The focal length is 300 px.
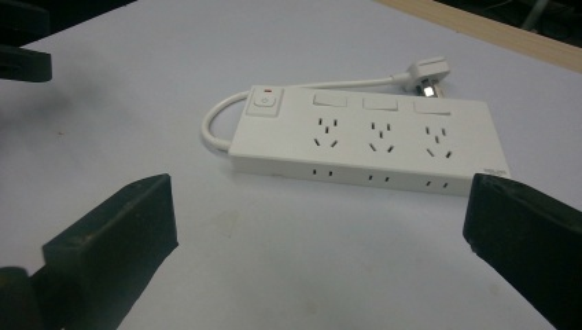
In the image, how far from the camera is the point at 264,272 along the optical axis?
206mm

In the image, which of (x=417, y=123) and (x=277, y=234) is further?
(x=417, y=123)

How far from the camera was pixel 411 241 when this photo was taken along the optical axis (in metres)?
0.214

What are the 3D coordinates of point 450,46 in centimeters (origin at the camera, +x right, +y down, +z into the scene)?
(19.2, -14.2, 35.3)

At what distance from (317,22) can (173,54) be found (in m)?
0.192

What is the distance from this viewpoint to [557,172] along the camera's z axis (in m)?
0.241

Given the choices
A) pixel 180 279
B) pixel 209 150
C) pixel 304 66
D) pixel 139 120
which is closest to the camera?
pixel 180 279

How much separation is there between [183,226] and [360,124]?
6.48 inches

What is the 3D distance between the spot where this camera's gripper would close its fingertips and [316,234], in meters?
0.117

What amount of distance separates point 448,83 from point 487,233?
28.0cm

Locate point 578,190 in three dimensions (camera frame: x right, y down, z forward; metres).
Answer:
(0.225, 0.019, 0.231)

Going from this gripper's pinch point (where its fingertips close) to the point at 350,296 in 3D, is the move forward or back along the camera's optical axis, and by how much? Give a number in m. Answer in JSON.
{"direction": "forward", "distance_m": 0.081}

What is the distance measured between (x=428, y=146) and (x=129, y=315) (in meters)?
0.245

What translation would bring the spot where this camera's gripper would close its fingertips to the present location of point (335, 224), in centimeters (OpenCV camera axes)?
(2.5, 3.6, 11.2)

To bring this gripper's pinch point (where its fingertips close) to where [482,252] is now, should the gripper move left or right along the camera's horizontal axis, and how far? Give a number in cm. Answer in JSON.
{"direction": "right", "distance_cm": 4.5}

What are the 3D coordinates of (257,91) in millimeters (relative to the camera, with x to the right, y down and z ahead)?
(-31, -70, 280)

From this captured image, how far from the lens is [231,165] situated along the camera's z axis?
0.861 feet

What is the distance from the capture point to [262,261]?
0.210 meters

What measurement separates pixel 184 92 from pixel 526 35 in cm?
44.2

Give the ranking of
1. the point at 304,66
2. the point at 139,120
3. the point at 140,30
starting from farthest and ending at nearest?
1. the point at 140,30
2. the point at 304,66
3. the point at 139,120

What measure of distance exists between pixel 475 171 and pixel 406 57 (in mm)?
183

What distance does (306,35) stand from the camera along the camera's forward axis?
0.382m

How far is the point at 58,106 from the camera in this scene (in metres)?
0.319

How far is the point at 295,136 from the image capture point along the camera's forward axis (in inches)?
9.72

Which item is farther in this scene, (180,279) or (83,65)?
(83,65)

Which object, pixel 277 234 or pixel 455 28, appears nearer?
pixel 277 234

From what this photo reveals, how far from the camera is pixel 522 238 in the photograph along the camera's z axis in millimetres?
72
